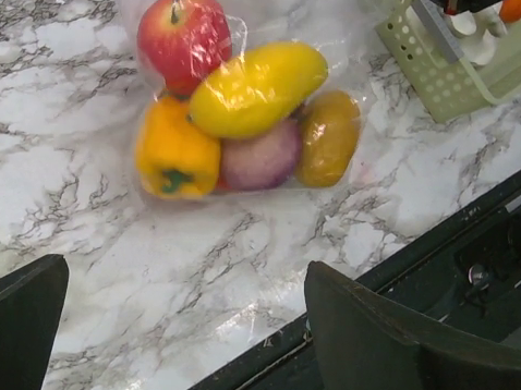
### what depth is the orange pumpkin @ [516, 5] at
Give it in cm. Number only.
53.0

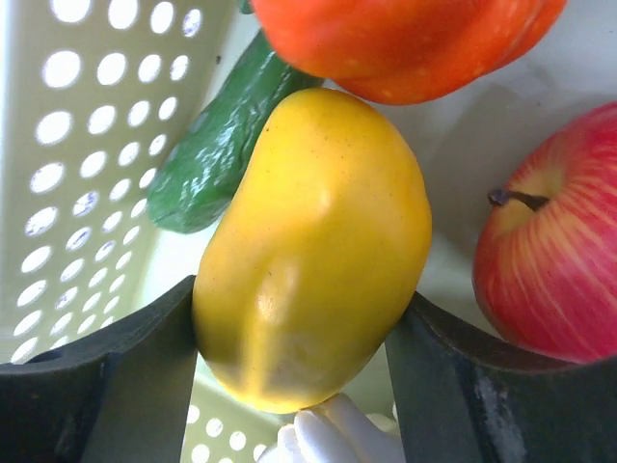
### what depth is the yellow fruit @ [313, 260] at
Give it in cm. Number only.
8.8

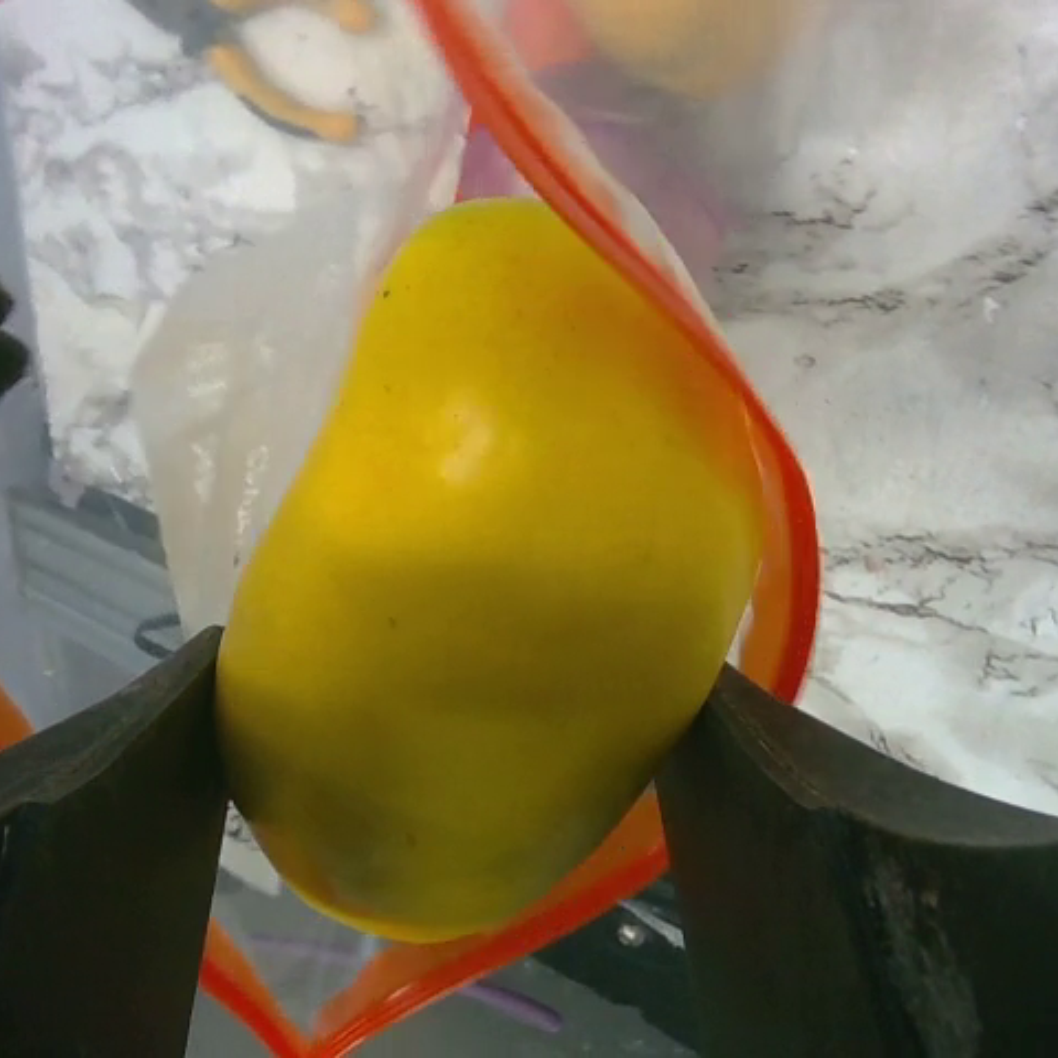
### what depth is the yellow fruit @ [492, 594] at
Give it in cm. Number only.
9.0

